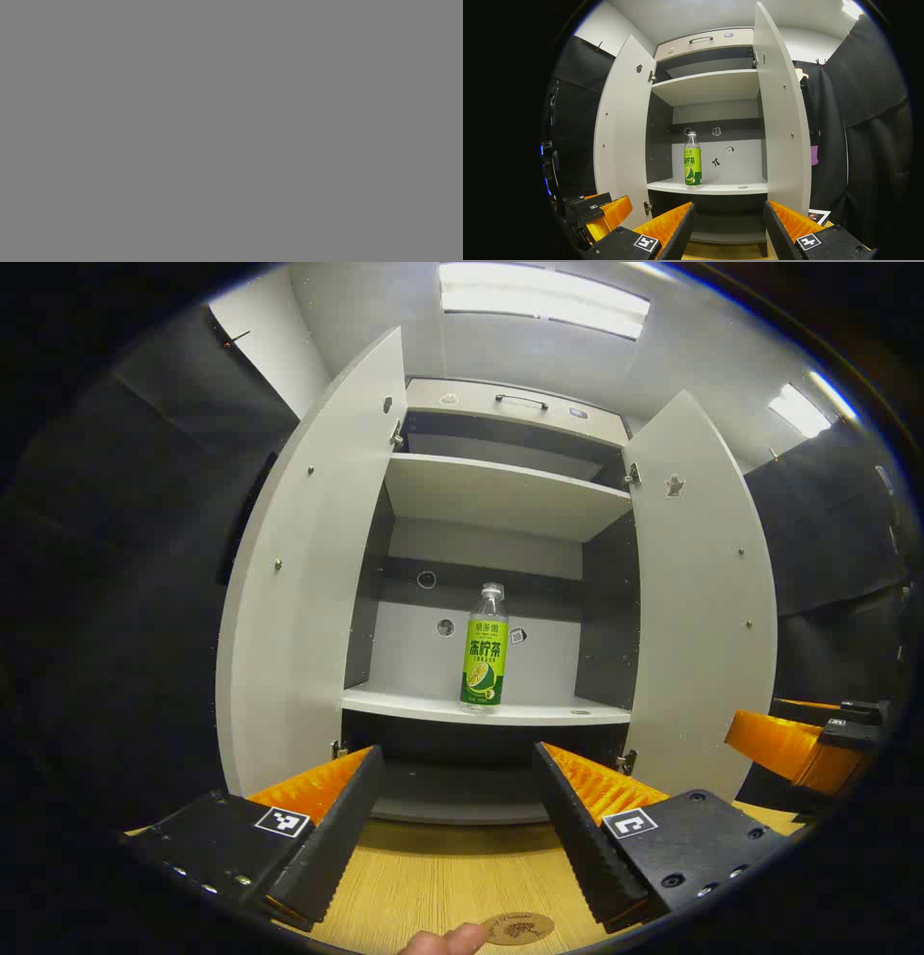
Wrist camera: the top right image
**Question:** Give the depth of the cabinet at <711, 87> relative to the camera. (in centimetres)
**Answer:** 64.4 centimetres

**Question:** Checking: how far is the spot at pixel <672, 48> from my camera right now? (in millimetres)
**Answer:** 647 millimetres

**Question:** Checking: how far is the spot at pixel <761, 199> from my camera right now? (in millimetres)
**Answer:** 591 millimetres

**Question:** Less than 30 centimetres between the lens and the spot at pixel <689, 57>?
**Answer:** no

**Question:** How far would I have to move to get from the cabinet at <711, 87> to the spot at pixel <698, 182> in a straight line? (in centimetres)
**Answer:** 45.8 centimetres

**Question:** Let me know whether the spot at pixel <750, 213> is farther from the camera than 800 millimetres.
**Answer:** no

